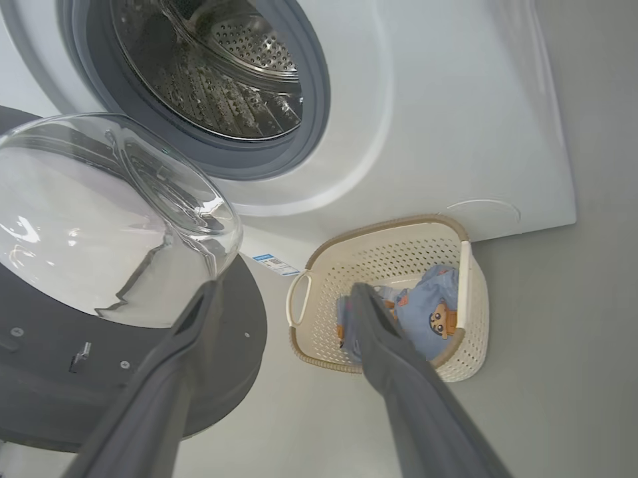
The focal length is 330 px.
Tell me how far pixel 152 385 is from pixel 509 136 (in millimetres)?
414

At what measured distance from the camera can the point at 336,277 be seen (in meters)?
0.648

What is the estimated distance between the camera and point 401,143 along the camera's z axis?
406 millimetres

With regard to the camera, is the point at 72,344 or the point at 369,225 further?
the point at 369,225

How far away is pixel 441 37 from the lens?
0.990ft

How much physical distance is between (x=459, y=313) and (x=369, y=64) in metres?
0.282

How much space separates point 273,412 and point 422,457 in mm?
705

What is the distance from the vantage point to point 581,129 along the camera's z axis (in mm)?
571

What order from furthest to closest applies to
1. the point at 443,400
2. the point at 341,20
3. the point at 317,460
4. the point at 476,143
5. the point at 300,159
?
the point at 317,460, the point at 300,159, the point at 476,143, the point at 341,20, the point at 443,400

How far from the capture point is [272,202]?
0.585 metres

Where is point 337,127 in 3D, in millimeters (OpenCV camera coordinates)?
(21, -139, 426)

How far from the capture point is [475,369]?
45.4cm

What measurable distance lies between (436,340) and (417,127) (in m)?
0.277

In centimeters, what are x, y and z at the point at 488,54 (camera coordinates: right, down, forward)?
(14.4, -15.8, 30.8)

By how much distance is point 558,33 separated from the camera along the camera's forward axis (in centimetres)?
70.1

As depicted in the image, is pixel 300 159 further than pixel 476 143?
Yes

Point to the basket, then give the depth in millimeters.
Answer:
[383, 245], 581 millimeters

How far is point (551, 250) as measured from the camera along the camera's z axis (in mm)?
504
